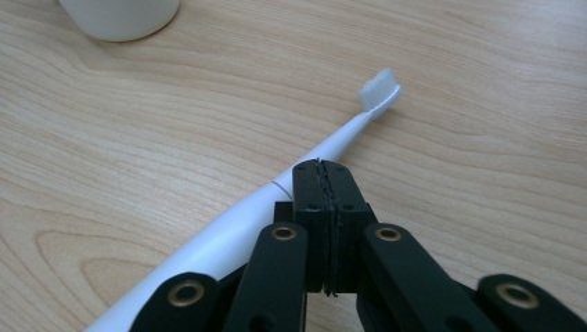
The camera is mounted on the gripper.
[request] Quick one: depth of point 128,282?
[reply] 0.121 meters
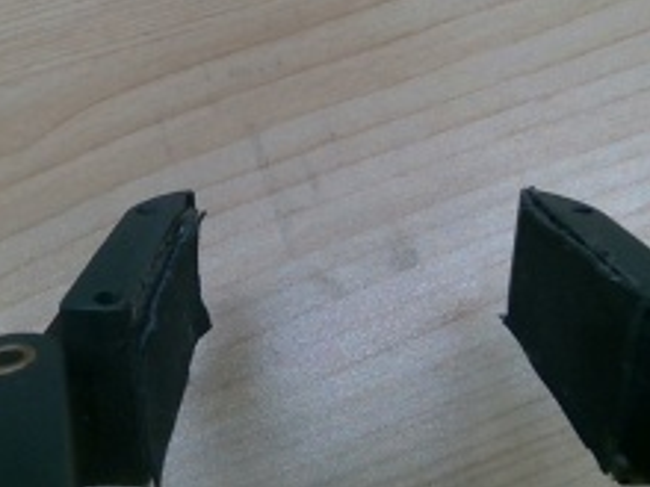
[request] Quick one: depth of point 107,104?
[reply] 0.147 meters
